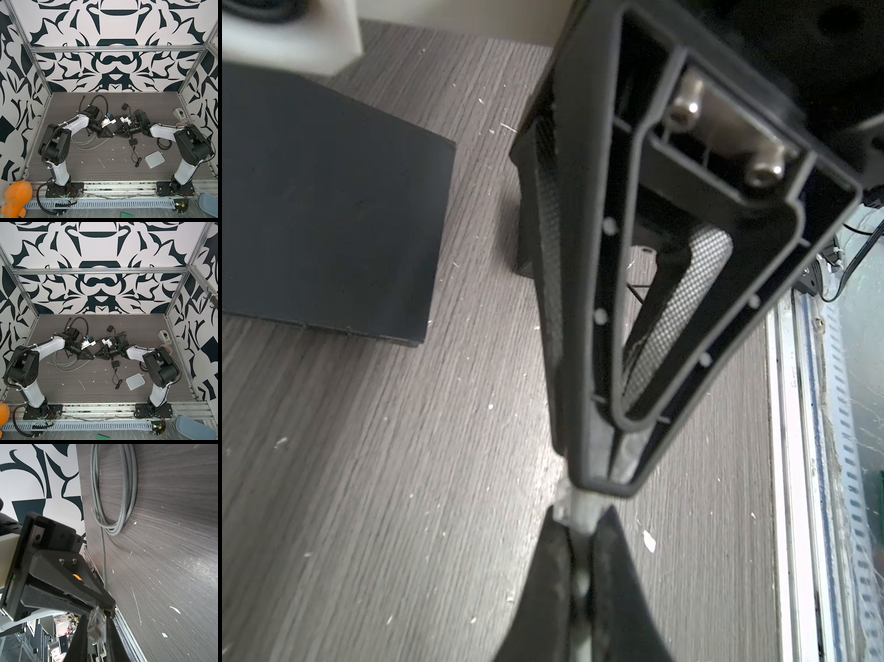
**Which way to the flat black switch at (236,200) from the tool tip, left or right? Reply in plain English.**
Horizontally, the flat black switch at (236,200) is offset from the gripper to the left.

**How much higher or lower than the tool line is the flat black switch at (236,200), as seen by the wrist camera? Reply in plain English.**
Seen from the wrist camera, the flat black switch at (236,200) sits off the gripper axis vertically, at 2.5 inches up.

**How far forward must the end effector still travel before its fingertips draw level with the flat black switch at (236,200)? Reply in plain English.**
Counting only the direction the gripper points, the flat black switch at (236,200) is ahead of the jaw tips by 3.1 inches.

